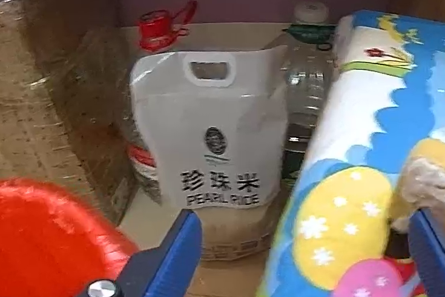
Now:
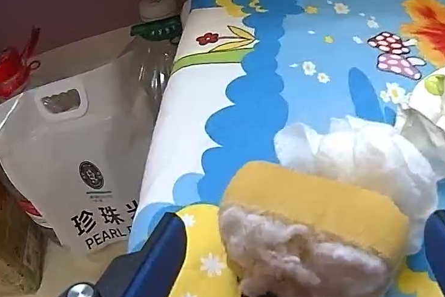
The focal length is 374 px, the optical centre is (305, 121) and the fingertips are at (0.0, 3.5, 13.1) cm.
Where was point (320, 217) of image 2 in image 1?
out of view
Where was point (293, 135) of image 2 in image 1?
out of view
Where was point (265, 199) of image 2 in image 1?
[440, 159]
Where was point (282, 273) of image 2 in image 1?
[441, 205]
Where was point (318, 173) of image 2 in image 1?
out of view
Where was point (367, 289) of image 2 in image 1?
out of view
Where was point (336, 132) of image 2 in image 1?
out of view
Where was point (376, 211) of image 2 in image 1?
out of view
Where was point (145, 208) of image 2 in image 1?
[319, 161]
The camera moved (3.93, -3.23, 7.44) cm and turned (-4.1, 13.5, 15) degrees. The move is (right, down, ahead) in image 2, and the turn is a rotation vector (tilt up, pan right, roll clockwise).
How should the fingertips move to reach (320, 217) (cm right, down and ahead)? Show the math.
In image 1: out of view, so can't triangulate
Depth by eye ≈ 11.5 cm
Right of the camera = (x - centre x) * depth / focal length = (320 - 305) * 11.5 / 374 = 0.5 cm
Down from the camera = (y - centre y) * depth / focal length = (217 - 121) * 11.5 / 374 = 3.0 cm
Offset = (right, down, depth) - fingertips = (0.5, 3.0, 11.5) - (0.0, 3.5, 13.1) = (0.5, -0.5, -1.6) cm
Between the fingers? yes
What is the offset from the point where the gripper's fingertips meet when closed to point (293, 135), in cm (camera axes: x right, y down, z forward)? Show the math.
In image 1: out of view, so can't triangulate
Depth by eye ≈ 17.1 cm
Right of the camera = (x - centre x) * depth / focal length = (293 - 305) * 17.1 / 374 = -0.5 cm
Down from the camera = (y - centre y) * depth / focal length = (135 - 121) * 17.1 / 374 = 0.6 cm
Offset = (right, down, depth) - fingertips = (-0.5, 0.6, 17.1) - (0.0, 3.5, 13.1) = (-0.5, -2.9, 4.0) cm
Between the fingers? no
